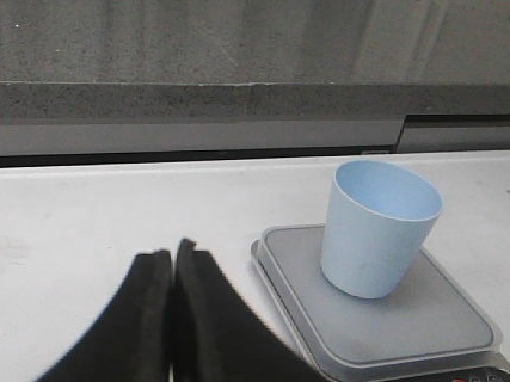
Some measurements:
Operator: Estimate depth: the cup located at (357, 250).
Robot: It's about 0.411 m away.
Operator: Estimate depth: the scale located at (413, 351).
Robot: It's about 0.400 m away.
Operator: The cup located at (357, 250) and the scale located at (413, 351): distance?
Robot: About 0.076 m apart.
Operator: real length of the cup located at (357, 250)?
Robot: 0.101 m or so.
